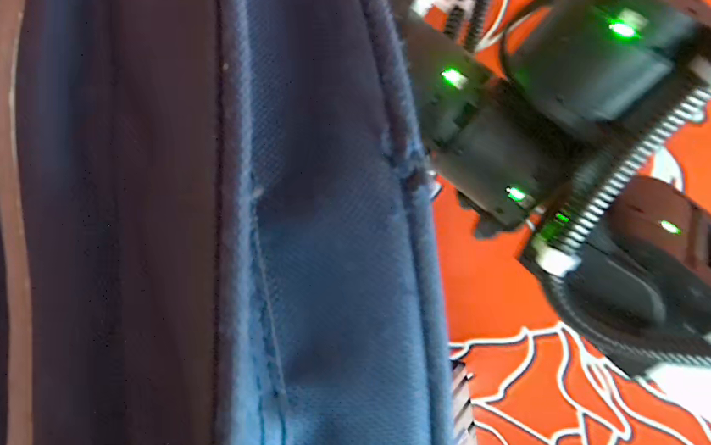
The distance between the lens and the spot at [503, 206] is 311 mm.
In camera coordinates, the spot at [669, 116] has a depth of 264 mm.
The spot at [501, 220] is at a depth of 318 mm.
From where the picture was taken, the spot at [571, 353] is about 753 mm away.
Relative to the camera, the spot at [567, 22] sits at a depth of 266 mm.
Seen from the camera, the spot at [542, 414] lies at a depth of 793 mm.
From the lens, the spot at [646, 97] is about 270 mm away.
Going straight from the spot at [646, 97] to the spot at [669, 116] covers 12 mm.
